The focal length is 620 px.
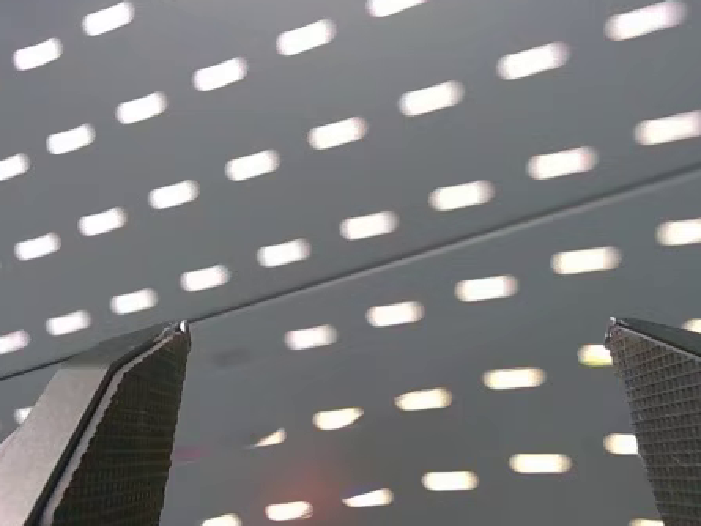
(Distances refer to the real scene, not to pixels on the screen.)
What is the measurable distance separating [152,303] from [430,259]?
0.292 feet

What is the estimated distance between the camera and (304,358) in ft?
0.611

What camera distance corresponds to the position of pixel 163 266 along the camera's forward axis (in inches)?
7.59

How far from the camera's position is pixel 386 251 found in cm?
17.7

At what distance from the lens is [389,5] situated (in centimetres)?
16.9

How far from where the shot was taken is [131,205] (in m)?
0.191

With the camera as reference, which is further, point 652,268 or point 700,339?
point 652,268

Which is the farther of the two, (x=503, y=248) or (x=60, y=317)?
(x=60, y=317)

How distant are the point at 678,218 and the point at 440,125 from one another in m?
0.066

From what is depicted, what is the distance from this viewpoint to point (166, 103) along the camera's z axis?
0.603 feet

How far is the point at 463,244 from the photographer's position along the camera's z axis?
0.563 feet

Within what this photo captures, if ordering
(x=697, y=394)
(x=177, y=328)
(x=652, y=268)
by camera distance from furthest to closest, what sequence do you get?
(x=652, y=268) > (x=177, y=328) > (x=697, y=394)

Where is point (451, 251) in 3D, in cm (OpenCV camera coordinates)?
(2.8, -0.3, 17.3)

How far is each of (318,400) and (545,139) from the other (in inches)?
3.90

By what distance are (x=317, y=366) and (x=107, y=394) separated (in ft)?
0.385

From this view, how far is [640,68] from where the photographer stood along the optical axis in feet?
0.518

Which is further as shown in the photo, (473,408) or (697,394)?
(473,408)

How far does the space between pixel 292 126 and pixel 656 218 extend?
101 mm

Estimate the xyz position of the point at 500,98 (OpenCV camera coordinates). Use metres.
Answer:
(0.040, -0.044, 0.166)

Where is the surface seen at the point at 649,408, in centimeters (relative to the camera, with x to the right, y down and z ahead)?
(4.5, 2.2, 9.2)

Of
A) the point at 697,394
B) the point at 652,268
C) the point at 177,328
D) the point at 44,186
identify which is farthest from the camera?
the point at 44,186

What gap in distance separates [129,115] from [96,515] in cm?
14.6

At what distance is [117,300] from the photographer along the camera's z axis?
0.198 meters
